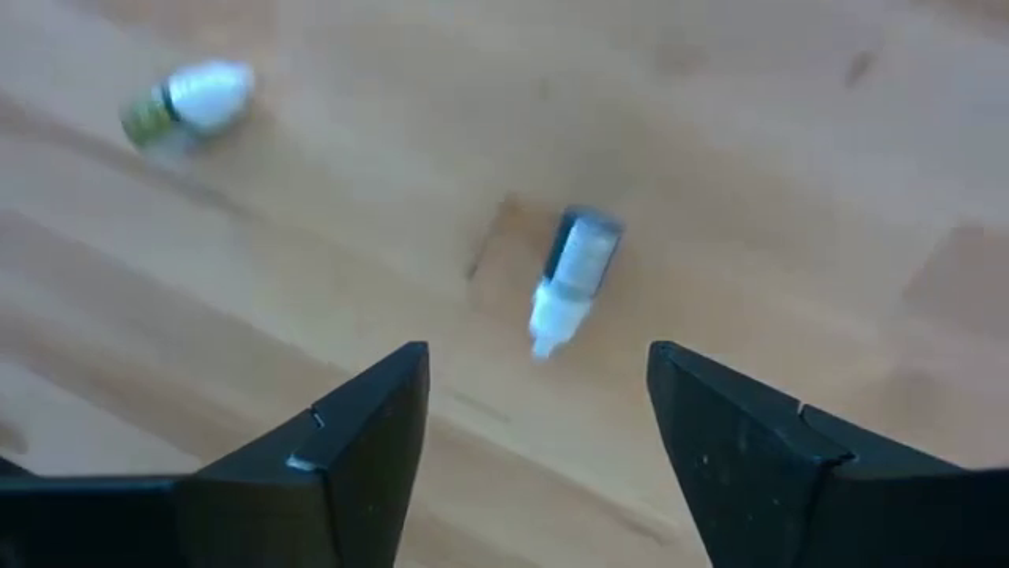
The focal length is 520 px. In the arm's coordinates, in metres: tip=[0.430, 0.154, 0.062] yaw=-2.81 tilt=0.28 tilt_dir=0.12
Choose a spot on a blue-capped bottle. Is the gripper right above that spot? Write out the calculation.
Blue-capped bottle: at (569, 276)
Going straight down, the gripper lands at: (582, 296)
Error right in the image: about -0.003 m
Error up in the image: about 0.006 m
Image right, in the arm's axes = (cos(yaw), sin(yaw)) = (cos(-2.81), sin(-2.81)) = (-0.946, -0.326)
Image up, in the arm's axes = (-sin(yaw), cos(yaw)) = (0.326, -0.946)
Move = error right * image right + error up * image up = -0.003 * (-0.946, -0.326) + 0.006 * (0.326, -0.946) = (0.005, -0.005) m
Target = tip + move = (0.430, 0.154) + (0.005, -0.005) = (0.435, 0.149) m
Distance to move = sqrt(0.005^2 + (-0.005)^2) = 0.007 m
Lined up (within 0.02 m)? 0.007 < 0.02, so yes
